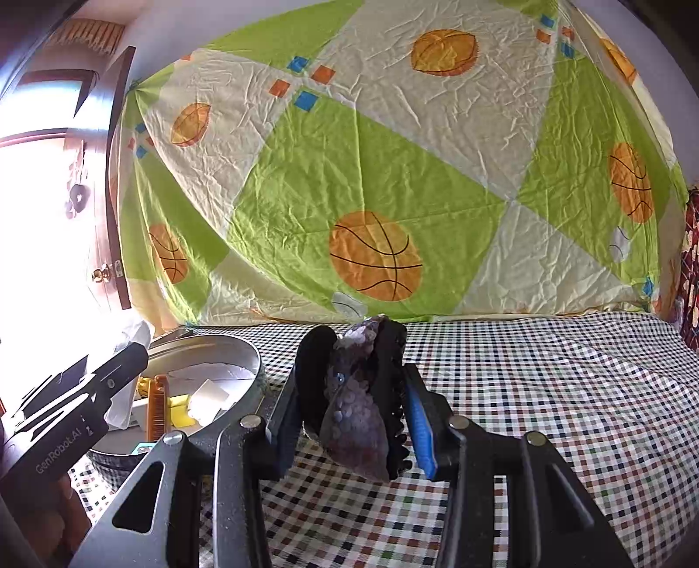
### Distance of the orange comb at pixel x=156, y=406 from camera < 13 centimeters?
nope

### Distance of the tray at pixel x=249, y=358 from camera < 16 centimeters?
nope

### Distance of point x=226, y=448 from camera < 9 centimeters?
yep

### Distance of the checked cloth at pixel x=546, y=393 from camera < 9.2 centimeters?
nope

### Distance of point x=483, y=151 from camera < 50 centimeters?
yep

